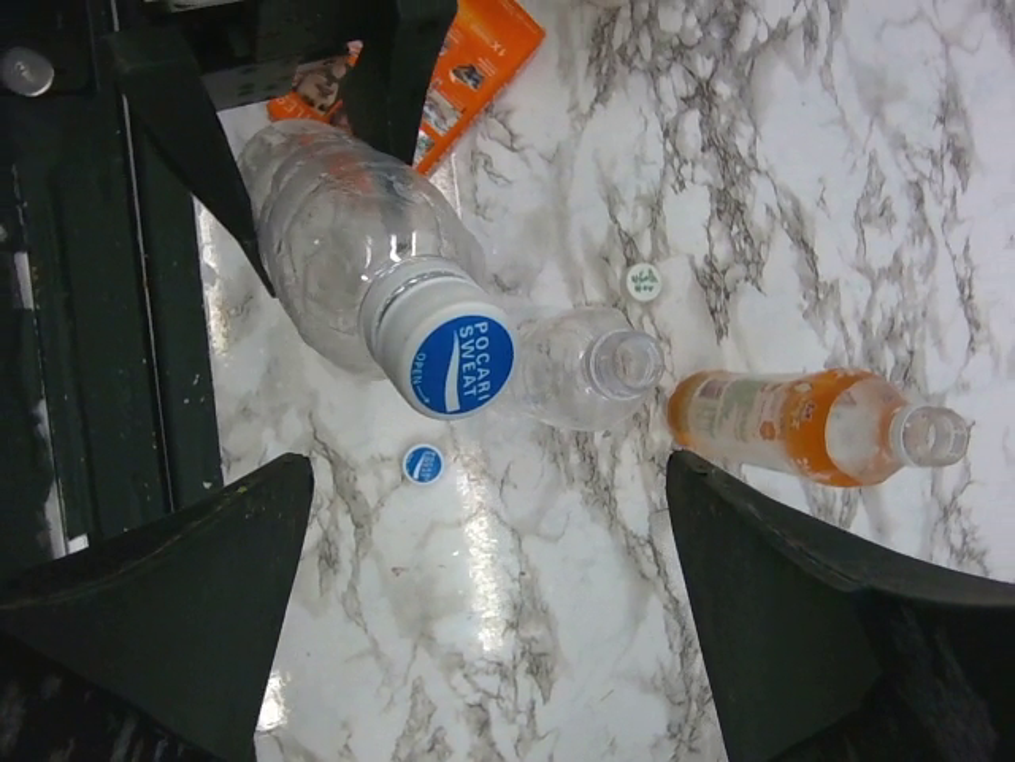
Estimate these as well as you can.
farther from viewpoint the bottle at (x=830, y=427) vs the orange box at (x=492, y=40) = orange box
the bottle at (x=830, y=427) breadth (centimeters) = 5.9
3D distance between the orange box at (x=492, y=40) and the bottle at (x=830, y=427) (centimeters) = 33.4
